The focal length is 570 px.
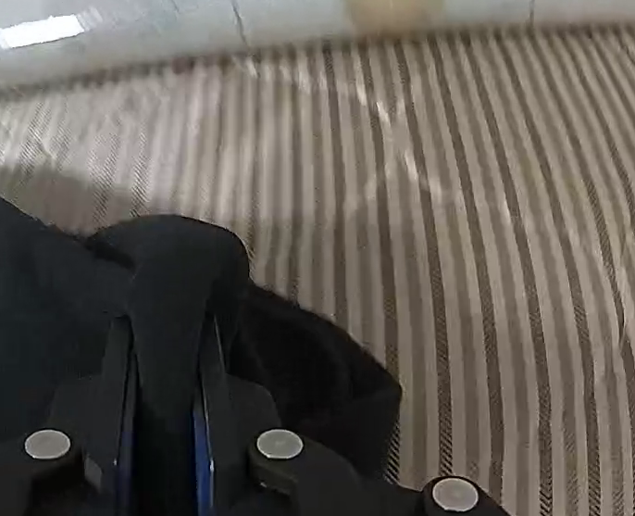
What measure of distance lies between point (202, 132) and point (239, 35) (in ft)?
0.154

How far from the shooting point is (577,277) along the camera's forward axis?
18.6cm

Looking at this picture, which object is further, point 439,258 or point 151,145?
point 151,145

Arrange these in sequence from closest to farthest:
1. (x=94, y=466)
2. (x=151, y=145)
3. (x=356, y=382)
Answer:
(x=94, y=466) → (x=356, y=382) → (x=151, y=145)

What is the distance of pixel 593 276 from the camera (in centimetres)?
18.5

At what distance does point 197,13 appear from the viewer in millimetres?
228

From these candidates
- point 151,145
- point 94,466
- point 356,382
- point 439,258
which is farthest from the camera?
point 151,145

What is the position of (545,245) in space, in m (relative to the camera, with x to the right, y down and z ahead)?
(0.082, -0.002, 0.193)

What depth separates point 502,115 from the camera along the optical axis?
0.723 ft

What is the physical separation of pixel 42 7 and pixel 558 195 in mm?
244

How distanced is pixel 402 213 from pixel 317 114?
0.195 feet

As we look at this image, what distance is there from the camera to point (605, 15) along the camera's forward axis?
227mm

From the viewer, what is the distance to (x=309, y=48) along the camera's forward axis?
249mm

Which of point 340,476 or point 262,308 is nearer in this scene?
point 340,476

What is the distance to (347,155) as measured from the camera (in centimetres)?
22.1

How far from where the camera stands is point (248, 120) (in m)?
0.236

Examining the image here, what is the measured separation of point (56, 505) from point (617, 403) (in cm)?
16.5

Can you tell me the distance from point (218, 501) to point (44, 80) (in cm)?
24.8

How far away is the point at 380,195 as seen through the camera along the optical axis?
211 millimetres

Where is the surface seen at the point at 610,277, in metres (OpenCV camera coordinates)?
(0.105, 0.010, 0.184)

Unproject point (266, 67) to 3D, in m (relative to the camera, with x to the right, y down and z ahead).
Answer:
(-0.021, -0.086, 0.249)

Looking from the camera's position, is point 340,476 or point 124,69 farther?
point 124,69
